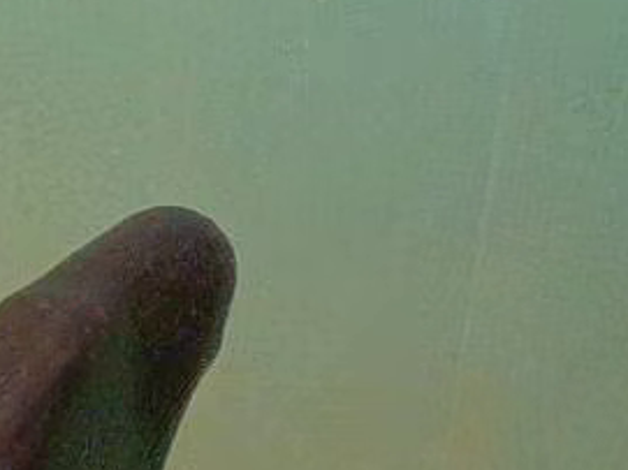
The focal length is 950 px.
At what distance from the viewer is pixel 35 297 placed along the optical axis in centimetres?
8.0

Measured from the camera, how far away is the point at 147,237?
0.307 feet

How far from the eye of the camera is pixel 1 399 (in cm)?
6.9

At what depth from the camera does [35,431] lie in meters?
0.067
